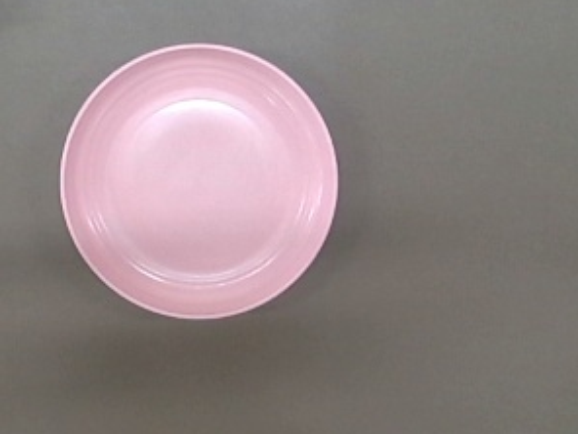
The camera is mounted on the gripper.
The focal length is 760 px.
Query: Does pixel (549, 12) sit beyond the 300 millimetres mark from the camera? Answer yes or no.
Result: Yes.
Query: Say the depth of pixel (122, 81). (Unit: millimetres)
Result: 524 millimetres.
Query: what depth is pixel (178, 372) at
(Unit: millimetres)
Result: 584 millimetres.
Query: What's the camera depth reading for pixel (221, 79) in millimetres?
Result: 539 millimetres.
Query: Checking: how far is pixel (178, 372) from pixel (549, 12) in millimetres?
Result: 381 millimetres.
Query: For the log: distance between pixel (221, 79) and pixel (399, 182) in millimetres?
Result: 153 millimetres.
